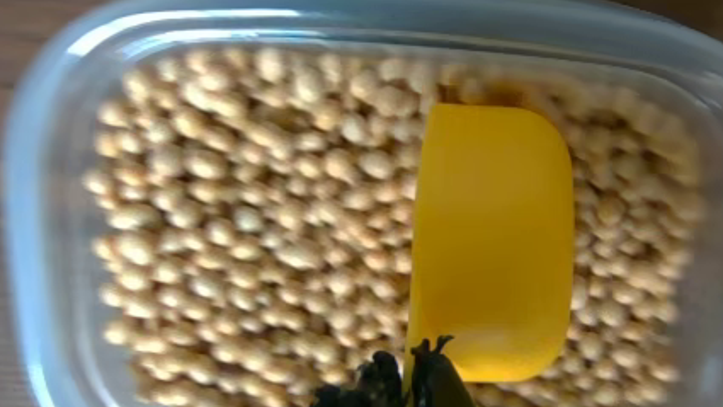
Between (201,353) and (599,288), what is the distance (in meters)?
0.098

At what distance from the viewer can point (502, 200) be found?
112 mm

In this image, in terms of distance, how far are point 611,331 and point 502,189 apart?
5.4 cm

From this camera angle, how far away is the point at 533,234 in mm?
112

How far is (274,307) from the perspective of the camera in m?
0.135

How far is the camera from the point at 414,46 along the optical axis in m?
0.114

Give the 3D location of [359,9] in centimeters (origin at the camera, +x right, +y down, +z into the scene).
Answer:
(0.0, -3.8, 10.8)

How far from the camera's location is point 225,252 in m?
0.130

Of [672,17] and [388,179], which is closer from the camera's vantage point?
[388,179]

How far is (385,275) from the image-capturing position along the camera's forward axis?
0.133 metres

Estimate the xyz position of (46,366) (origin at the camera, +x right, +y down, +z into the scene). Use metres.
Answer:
(-0.070, 0.036, 0.125)

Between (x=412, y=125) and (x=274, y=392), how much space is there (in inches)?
2.87

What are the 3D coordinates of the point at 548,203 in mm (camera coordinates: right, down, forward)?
(39, 0, 113)

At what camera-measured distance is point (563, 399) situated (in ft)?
0.455

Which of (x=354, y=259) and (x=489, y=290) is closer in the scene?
(x=489, y=290)

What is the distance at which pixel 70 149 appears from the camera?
11.8 cm

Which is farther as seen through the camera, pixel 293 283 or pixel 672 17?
pixel 672 17

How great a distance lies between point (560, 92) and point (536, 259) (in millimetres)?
37

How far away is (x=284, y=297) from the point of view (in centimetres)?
13.3

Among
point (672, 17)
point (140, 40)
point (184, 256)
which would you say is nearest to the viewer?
point (140, 40)

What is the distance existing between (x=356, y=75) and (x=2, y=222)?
15.1cm

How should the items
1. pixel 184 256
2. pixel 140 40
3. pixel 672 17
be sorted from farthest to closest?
pixel 672 17 > pixel 184 256 > pixel 140 40
